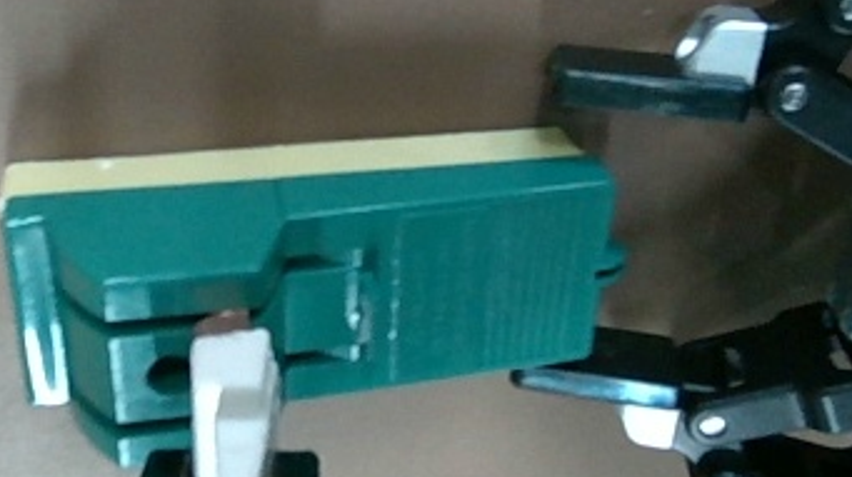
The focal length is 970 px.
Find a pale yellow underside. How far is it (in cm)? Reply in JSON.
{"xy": [203, 168], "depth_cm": 19.3}
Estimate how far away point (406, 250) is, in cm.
18.5
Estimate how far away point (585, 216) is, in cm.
19.2
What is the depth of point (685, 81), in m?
0.187
